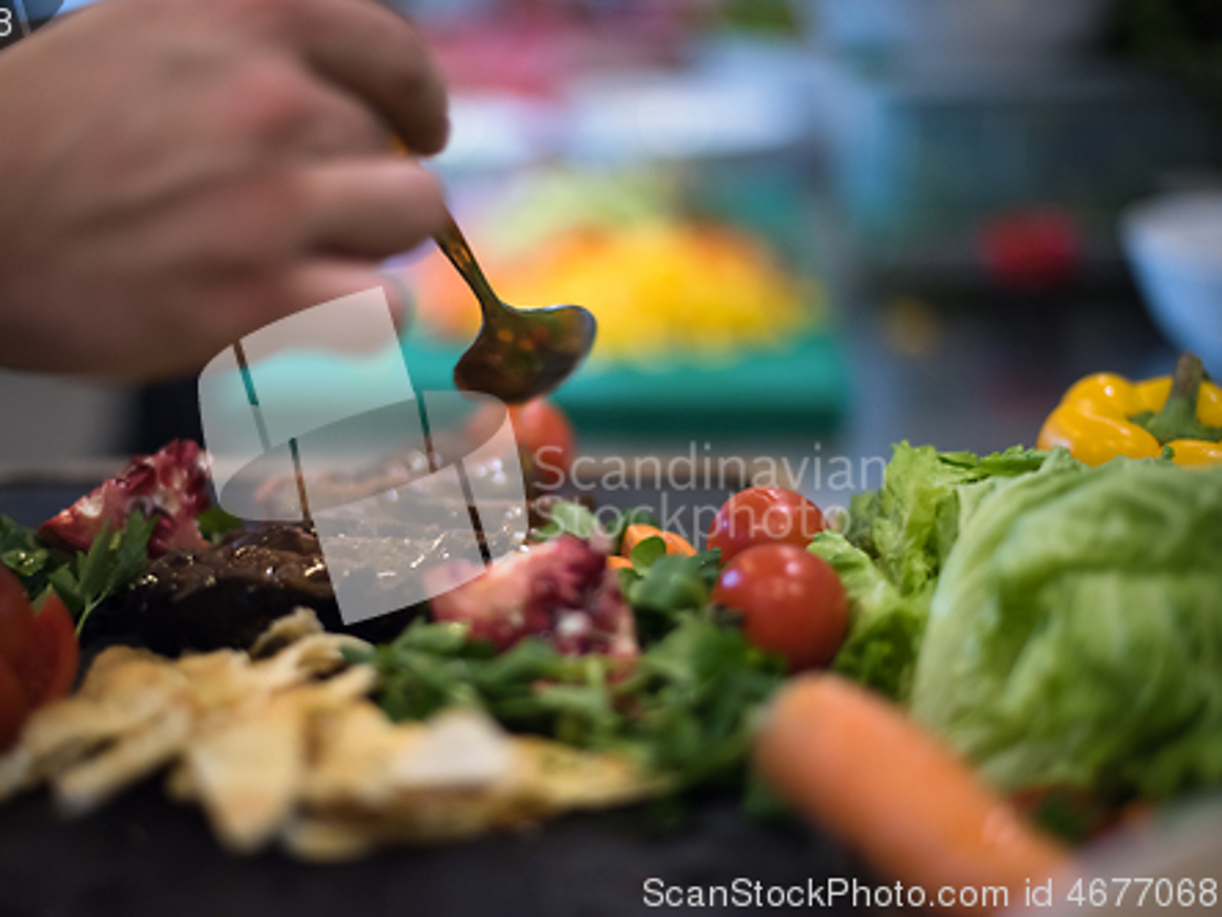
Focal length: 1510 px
[request] Could a parallel gripper set to 52 mm close around the carrot located at (895, 791)? Write 1 for yes and 0 for no.
[reply] 1
[request] between the carrot located at (895, 791) and the spoon located at (516, 337) which is further from camera
[reply] The spoon
[request] Report the depth value at the spoon handle located at (466, 265).
[reply] 479 mm
